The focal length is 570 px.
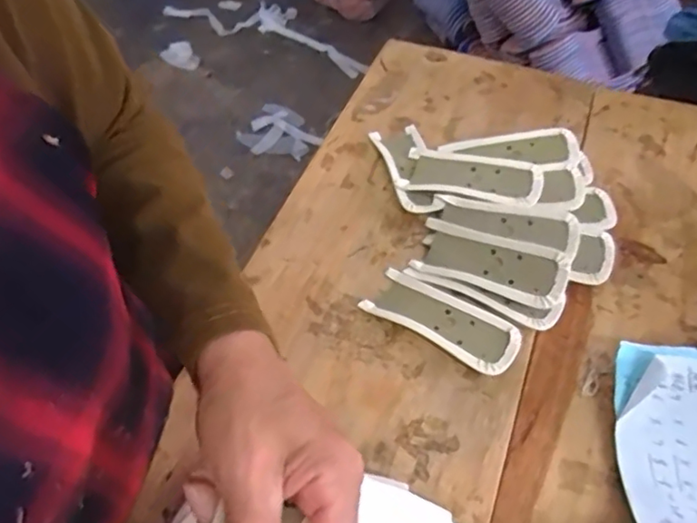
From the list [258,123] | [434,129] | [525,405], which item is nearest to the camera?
[525,405]

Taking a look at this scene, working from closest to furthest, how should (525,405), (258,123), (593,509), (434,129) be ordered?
1. (593,509)
2. (525,405)
3. (434,129)
4. (258,123)

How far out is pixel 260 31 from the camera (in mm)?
1864

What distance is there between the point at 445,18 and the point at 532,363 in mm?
1494

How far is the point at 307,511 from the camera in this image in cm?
23.1

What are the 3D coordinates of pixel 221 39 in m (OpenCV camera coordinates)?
(-0.419, -0.734, 1.879)

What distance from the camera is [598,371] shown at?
1.360 ft

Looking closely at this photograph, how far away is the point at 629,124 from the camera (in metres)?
0.57

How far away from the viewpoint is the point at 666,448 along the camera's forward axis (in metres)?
0.37

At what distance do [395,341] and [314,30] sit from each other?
5.783ft

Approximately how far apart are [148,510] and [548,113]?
502mm

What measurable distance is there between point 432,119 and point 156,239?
0.34 meters

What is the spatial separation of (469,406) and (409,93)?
33.3 centimetres

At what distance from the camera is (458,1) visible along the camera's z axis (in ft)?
5.48

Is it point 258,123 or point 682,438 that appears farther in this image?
point 258,123

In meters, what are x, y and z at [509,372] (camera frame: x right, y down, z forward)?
(0.117, 0.081, 0.413)

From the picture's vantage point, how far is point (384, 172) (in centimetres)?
52.1

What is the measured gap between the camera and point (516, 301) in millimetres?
430

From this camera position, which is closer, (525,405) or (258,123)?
(525,405)

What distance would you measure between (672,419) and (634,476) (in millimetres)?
48

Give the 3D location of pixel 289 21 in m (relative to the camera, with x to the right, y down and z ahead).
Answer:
(-0.193, -0.789, 1.868)

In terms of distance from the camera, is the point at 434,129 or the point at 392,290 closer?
the point at 392,290

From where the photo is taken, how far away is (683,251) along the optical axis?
478 mm
